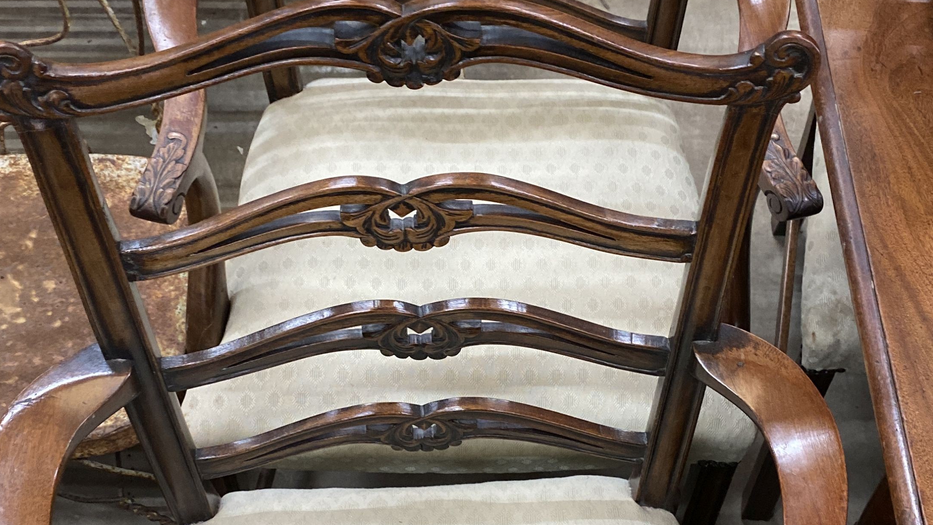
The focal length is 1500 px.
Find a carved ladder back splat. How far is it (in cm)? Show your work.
Location: (405, 222)
Opposite edges: (55, 222), (747, 222)
Apparent span = 747 - 55 = 692 px
Real span ≈ 47.5 cm
Depth = focal length × real span / apparent span = 1500 × 47.5 / 692 = 103.0 cm
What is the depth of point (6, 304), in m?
1.519
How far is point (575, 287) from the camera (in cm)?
143.7
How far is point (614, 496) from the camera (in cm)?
129.4
